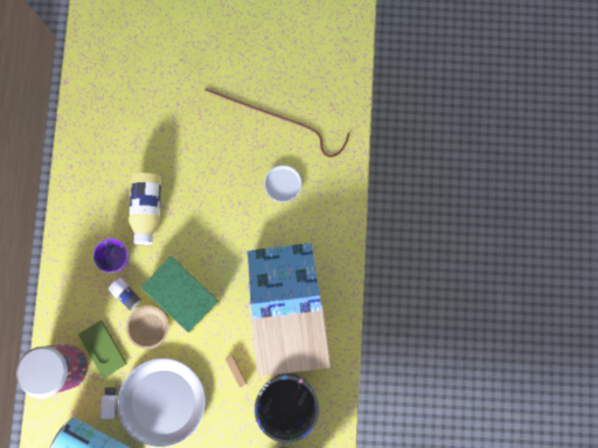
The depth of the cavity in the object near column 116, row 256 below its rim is 4.1 centimeters.
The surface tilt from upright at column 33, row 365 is 90°.
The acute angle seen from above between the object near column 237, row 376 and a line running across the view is 62°.
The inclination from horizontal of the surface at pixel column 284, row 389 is 0°.
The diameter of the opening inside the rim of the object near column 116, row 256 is 5.1 centimeters.
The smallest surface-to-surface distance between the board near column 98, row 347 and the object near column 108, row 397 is 1.4 centimeters.
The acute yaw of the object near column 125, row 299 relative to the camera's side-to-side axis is 44°.
